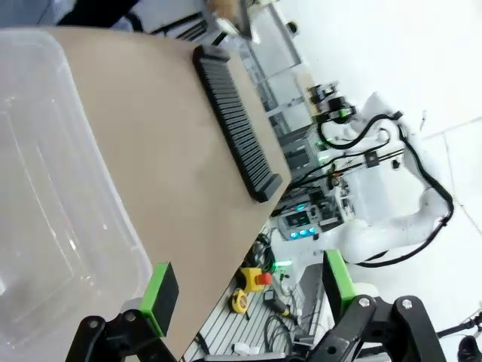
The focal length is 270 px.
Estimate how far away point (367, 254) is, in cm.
86.0
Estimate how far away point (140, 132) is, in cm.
47.0
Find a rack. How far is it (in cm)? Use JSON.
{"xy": [234, 121], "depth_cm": 78.6}
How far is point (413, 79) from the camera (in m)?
3.334
